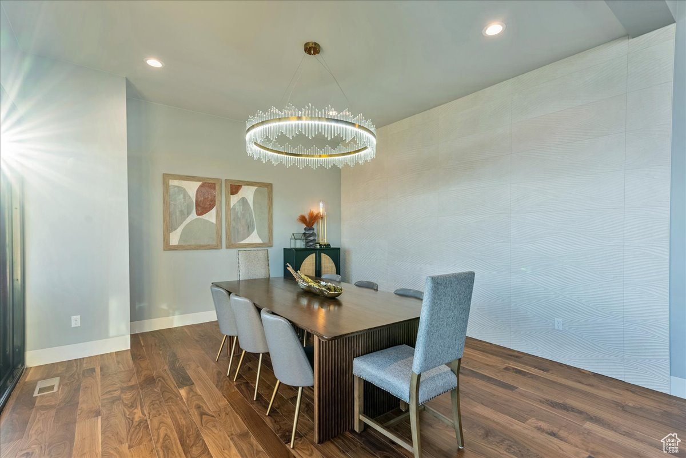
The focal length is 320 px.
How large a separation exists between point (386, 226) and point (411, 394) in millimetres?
3511

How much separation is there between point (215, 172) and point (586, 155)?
172 inches

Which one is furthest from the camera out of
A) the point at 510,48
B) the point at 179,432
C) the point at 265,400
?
the point at 510,48

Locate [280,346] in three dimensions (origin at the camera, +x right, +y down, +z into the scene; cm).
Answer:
(-36, 69, 187)

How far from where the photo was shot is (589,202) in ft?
9.60

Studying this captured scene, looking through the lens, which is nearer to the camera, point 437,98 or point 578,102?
point 578,102

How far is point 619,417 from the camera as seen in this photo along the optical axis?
2172 mm

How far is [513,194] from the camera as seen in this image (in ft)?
11.4

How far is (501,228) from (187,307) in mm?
4093

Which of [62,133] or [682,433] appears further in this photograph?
[62,133]

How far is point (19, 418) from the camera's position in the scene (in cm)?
214

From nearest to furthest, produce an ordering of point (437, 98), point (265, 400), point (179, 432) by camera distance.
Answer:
point (179, 432) < point (265, 400) < point (437, 98)

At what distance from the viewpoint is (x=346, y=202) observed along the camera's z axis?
5.85 m

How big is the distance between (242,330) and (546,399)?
2337 mm

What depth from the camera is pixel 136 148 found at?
3.96 metres

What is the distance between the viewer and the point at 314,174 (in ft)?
18.4

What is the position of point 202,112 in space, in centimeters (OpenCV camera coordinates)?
(-195, -162, 441)

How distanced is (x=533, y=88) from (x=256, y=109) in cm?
328

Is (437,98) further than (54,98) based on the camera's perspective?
Yes

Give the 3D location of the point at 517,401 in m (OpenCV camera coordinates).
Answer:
(1.30, 1.28, 2.37)

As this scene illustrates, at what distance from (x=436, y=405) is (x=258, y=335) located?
1391 millimetres

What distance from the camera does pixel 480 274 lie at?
376 cm

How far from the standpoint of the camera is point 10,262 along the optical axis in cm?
270
